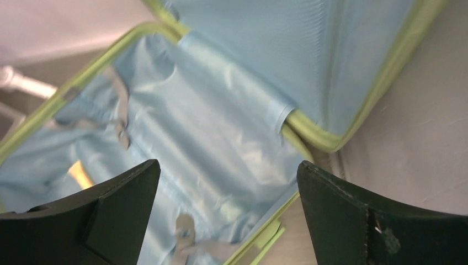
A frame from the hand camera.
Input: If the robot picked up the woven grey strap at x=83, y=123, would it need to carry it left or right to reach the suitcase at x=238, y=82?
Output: Right.
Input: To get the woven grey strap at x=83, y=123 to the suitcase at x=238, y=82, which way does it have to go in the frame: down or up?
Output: Up.
